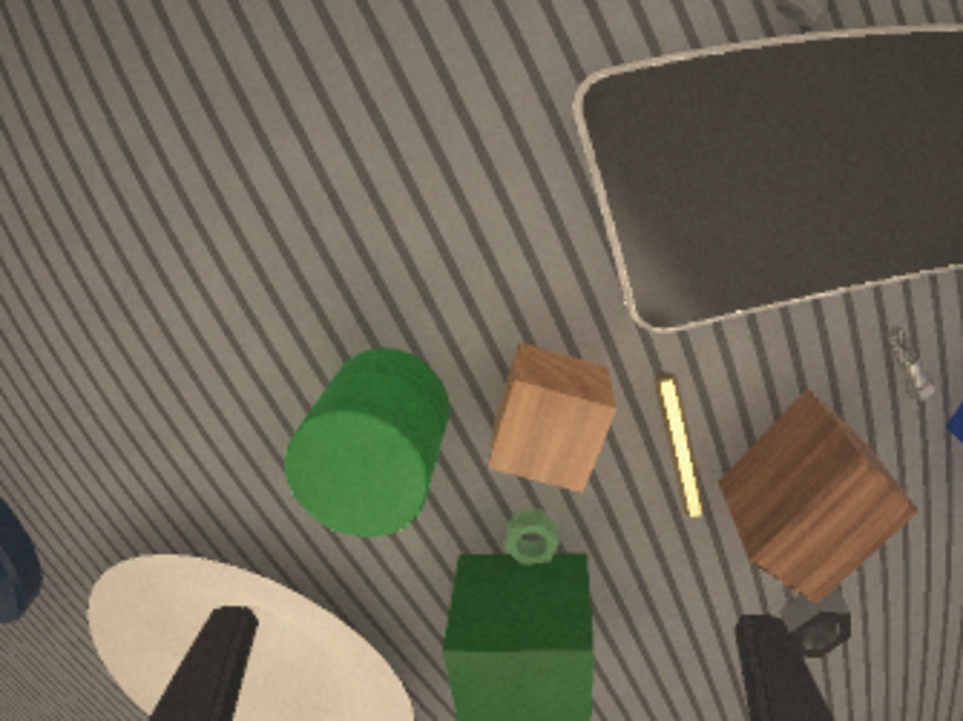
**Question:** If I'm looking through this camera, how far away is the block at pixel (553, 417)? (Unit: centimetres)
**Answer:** 15.7

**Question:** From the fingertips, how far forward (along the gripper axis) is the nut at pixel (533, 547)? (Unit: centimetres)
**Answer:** 6.6

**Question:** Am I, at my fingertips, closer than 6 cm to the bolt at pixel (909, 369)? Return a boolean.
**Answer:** False

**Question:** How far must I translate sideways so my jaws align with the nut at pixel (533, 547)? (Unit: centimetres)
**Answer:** right by 0.8

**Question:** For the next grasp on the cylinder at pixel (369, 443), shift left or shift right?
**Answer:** left

